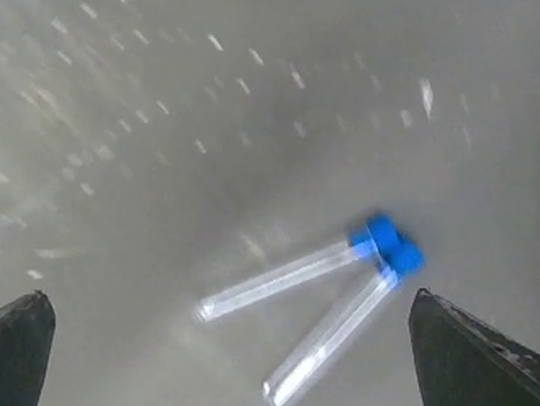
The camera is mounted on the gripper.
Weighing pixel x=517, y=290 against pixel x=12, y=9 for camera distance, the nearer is pixel x=12, y=9.
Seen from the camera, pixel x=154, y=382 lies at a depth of 26.0 cm.
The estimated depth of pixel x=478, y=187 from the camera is 25.4 cm.
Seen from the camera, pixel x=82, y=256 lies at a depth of 24.5 cm.
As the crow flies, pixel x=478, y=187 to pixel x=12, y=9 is 18.6 cm.
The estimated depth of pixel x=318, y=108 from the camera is 24.1 cm.
